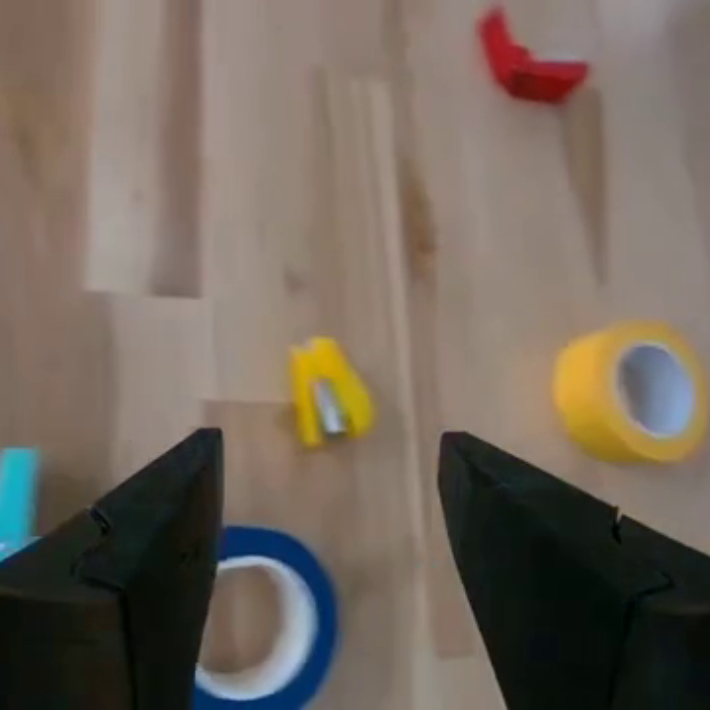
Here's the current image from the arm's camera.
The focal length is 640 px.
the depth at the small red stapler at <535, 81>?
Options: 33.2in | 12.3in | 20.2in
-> 12.3in
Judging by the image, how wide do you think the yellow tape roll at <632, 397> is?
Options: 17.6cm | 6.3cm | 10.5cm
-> 6.3cm
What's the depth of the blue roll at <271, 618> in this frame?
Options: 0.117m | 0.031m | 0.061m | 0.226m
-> 0.226m
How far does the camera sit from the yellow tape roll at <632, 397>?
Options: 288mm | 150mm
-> 288mm
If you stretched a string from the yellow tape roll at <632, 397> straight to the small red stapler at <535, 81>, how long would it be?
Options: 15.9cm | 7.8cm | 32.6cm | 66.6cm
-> 15.9cm
